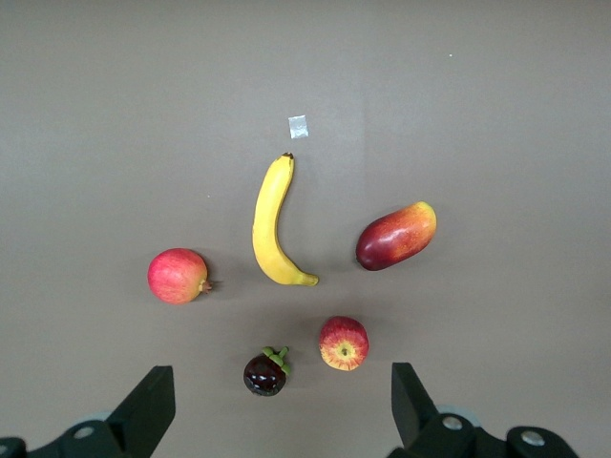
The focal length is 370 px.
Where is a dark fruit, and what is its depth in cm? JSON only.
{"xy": [265, 371], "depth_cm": 51.6}
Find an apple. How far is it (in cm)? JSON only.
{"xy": [342, 343], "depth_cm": 49.9}
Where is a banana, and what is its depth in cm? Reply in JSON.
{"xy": [277, 266], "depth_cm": 51.3}
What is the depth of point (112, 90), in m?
0.52
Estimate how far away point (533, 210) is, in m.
0.52
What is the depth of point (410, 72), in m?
0.50
